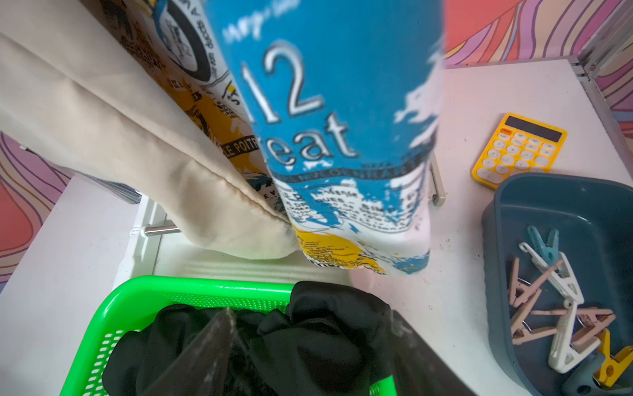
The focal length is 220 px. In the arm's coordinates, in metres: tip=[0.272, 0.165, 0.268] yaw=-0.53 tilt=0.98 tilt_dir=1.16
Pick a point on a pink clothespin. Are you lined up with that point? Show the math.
Pink clothespin: pixel (528, 290)
Where the gripper would land if it went straight down: (333, 327)
Gap right in the picture: about 0.240 m
Gap up in the picture: about 0.040 m
Picture right, in the arm's axes = (cos(yaw), sin(yaw)) = (cos(-0.53), sin(-0.53)) = (0.863, -0.506)
Picture up, in the arm's axes = (-sin(yaw), cos(yaw)) = (0.506, 0.863)
Move = gap right * picture right + gap up * picture up = 0.240 * (0.863, -0.506) + 0.040 * (0.506, 0.863) = (0.227, -0.087) m
New position = tip + move = (0.272, 0.165) + (0.227, -0.087) = (0.499, 0.078) m
Length of the move = sqrt(0.227^2 + (-0.087)^2) = 0.243 m
Lined up (within 0.02 m)? 0.243 >= 0.02, so no
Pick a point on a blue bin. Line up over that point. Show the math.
Blue bin: pixel (552, 205)
Where the gripper would land if it went straight down: (333, 327)
Gap right in the picture: about 0.316 m
Gap up in the picture: about 0.146 m
Picture right, in the arm's axes = (cos(yaw), sin(yaw)) = (cos(-0.53), sin(-0.53)) = (0.863, -0.506)
Picture up, in the arm's axes = (-sin(yaw), cos(yaw)) = (0.506, 0.863)
Move = gap right * picture right + gap up * picture up = 0.316 * (0.863, -0.506) + 0.146 * (0.506, 0.863) = (0.347, -0.034) m
New position = tip + move = (0.272, 0.165) + (0.347, -0.034) = (0.619, 0.131) m
Length of the move = sqrt(0.347^2 + (-0.034)^2) = 0.349 m
Lined up already (within 0.02 m)? 0.349 >= 0.02, so no
